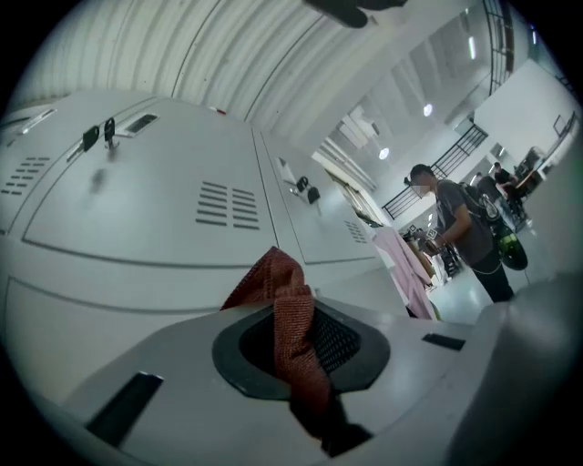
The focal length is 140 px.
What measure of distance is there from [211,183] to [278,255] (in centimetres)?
12.0

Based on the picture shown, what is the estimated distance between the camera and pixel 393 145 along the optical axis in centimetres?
378.2

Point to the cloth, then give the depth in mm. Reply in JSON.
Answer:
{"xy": [290, 321], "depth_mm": 83}

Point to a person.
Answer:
(465, 228)

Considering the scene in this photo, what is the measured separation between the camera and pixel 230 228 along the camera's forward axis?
12.9cm

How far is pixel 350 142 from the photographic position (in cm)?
371.7

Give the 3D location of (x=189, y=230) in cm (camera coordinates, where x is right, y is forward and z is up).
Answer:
(-9.0, 10.2, 0.1)

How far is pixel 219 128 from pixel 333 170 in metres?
4.374

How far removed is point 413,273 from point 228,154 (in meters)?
1.092

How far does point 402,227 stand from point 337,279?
557.0 centimetres

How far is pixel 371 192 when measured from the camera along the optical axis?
5003 mm

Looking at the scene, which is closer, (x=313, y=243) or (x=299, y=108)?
(x=313, y=243)

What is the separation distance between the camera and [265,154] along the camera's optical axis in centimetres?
28.5

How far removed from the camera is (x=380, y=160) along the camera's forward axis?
4.308m

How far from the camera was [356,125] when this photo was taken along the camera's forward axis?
326.0cm

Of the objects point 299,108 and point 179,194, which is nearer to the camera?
point 179,194

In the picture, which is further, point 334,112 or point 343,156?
point 343,156

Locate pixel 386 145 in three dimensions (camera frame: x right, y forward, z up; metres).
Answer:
(3.317, 3.846, 3.085)

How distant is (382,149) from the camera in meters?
4.015
